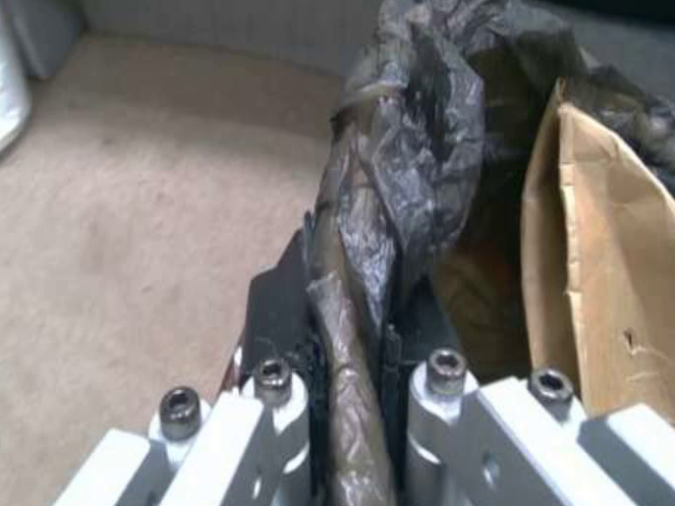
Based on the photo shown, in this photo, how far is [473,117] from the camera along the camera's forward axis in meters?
0.135

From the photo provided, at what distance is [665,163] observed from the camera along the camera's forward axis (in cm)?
17.2

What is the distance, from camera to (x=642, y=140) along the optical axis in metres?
0.172

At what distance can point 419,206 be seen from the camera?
0.124 meters

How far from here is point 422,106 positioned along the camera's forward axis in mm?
141

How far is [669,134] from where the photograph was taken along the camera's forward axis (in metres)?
0.173

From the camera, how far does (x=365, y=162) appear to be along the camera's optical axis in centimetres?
12.9

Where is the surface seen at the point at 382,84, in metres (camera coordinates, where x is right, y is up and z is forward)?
(0.013, 0.036, 0.140)

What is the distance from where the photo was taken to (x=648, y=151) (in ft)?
0.566

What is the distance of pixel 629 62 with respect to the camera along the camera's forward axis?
548 mm
